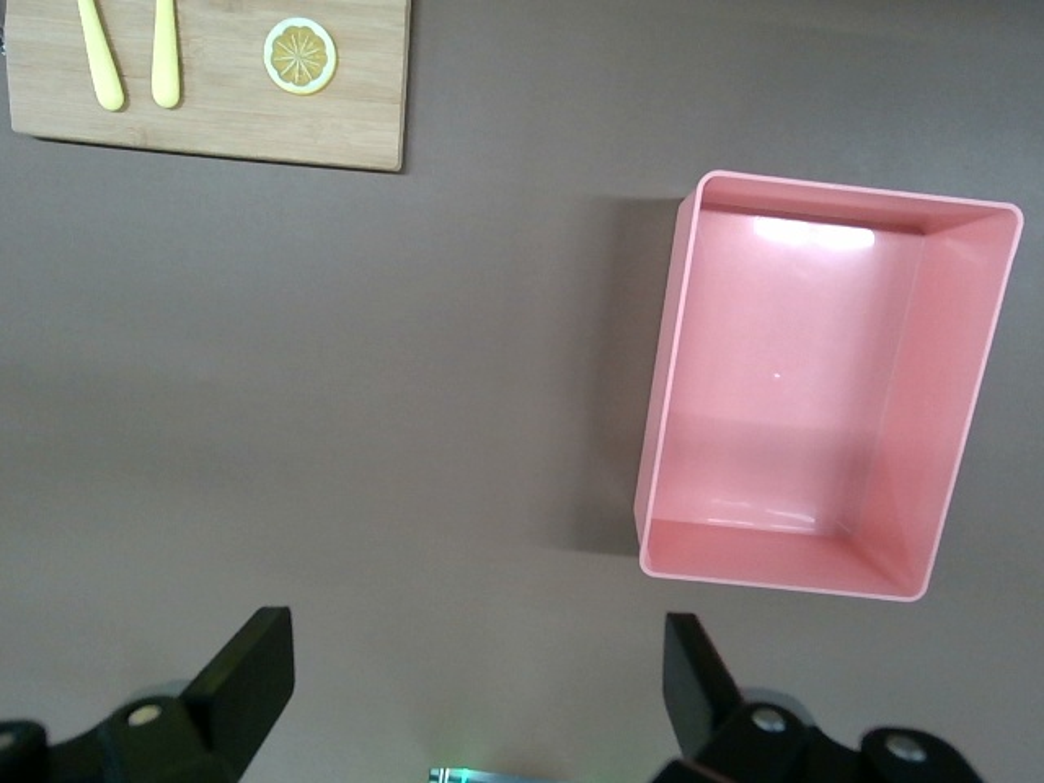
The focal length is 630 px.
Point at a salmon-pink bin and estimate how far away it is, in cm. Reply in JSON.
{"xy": [661, 408], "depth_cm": 51.0}
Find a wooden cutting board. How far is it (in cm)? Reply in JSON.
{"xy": [212, 131], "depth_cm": 53.1}
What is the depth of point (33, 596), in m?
0.636
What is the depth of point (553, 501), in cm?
61.0
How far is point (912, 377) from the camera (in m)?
0.561
